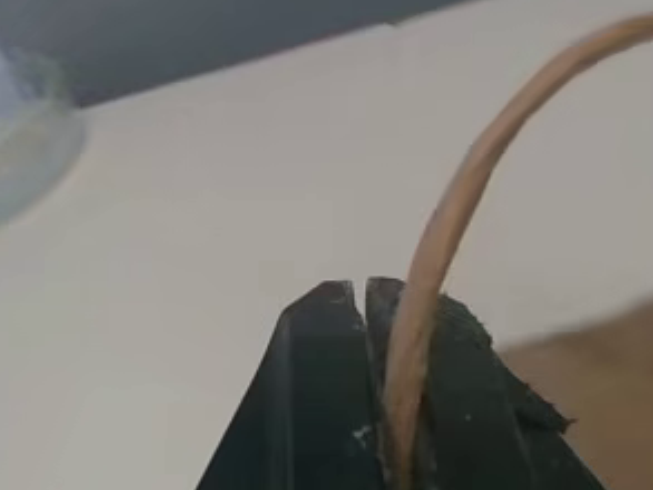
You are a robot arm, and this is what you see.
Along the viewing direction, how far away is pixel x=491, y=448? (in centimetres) It's roughly 6.7cm from the lens.
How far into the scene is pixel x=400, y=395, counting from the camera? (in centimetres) It's about 7.1cm away.
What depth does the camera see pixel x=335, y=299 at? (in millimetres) It's roughly 83mm from the lens.
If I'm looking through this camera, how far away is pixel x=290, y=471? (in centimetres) Around 6.3cm.
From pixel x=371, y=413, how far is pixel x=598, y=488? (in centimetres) Somewhere around 1.8cm.
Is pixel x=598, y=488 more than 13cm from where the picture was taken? no
